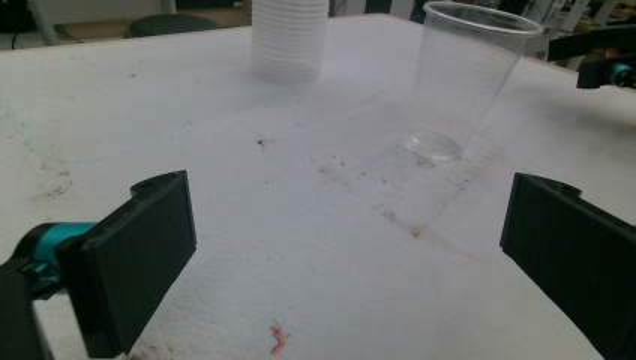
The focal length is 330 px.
Query: Please tell me the depth of the point at <312, 84> as seen from the camera. In cm, please. A rough figure will do.
Result: Around 32 cm.
Query: Tell me the distance between the camera and the point at <213, 278>. In cm, please. A rough figure will do.
Result: The point at <213, 278> sits about 14 cm away.
Query: For this image, determine the depth of the point at <335, 258>. In cm, please. A rough figure will do.
Result: About 16 cm from the camera.
